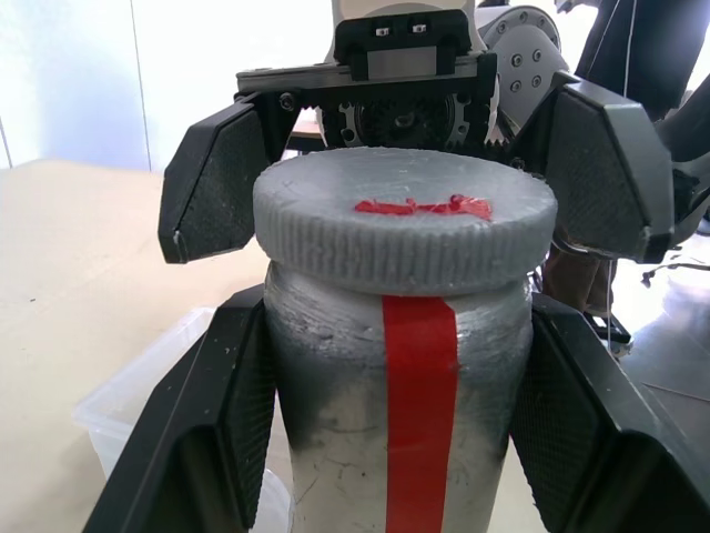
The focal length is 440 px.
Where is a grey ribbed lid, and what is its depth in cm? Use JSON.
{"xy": [419, 254], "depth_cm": 5.7}
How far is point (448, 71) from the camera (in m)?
0.119
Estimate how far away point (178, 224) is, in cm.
7.6
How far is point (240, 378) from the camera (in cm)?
6.7
